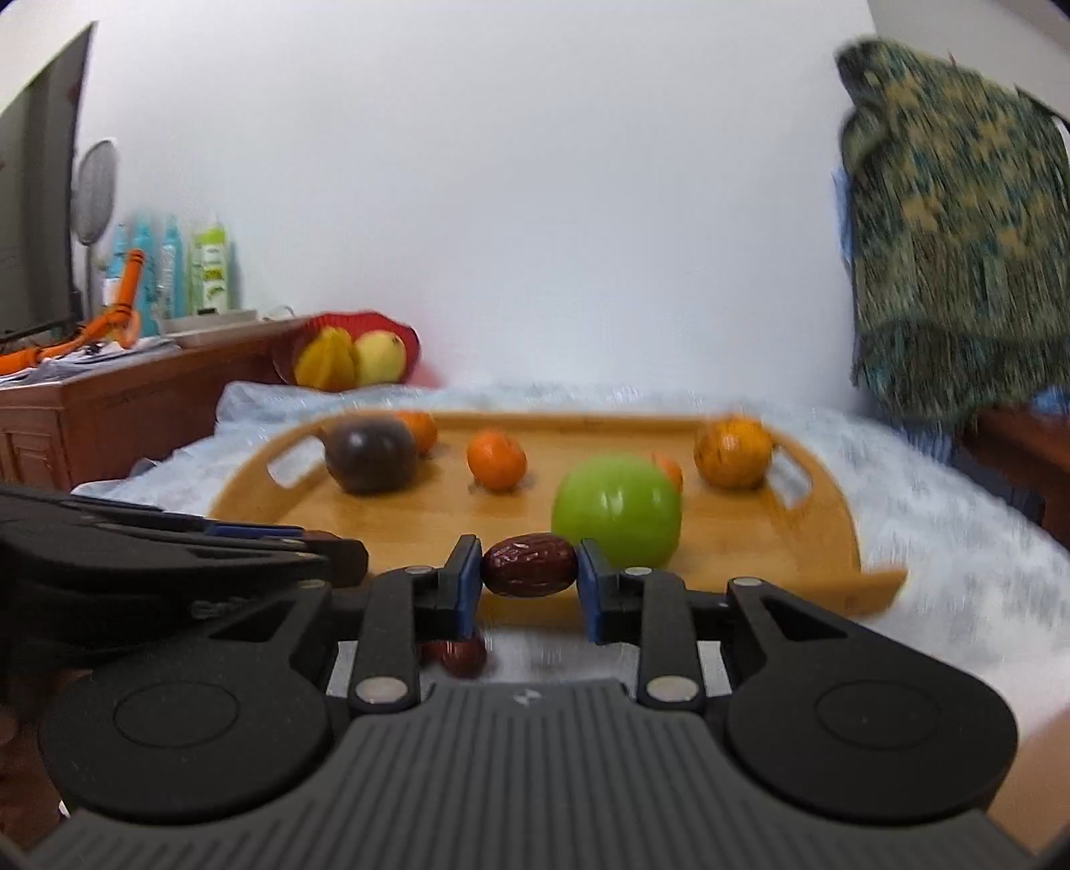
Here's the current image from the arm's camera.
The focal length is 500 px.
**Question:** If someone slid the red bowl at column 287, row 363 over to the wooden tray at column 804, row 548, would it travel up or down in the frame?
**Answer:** Down

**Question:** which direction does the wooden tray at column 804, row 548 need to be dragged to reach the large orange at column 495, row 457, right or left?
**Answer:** Left

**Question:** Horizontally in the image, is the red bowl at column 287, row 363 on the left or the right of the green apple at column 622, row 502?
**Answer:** Left

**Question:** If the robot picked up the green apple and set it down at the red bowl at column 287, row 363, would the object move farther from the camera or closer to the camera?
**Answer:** Farther

